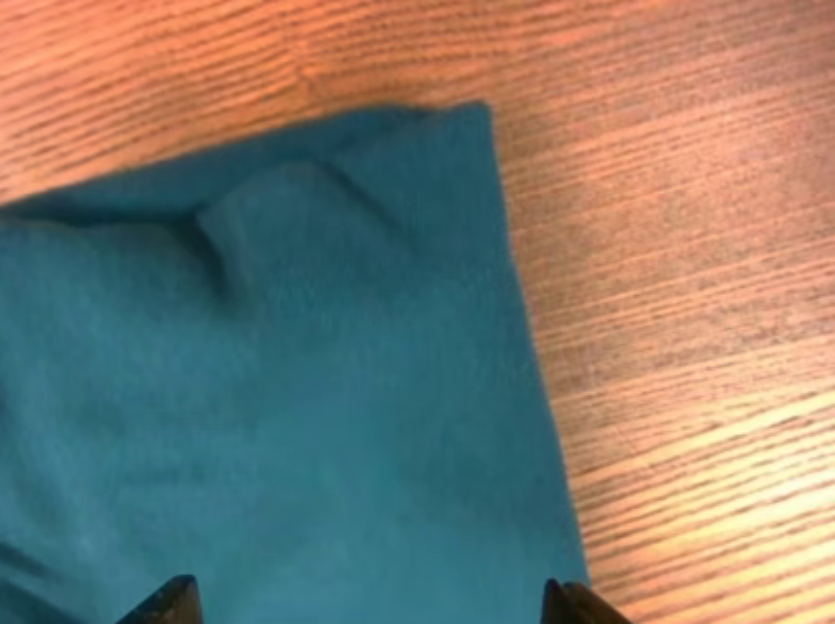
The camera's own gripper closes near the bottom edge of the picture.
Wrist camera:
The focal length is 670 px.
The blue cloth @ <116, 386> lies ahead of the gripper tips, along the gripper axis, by 9.0 cm.
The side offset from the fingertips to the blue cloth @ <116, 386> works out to 7.4 cm left.
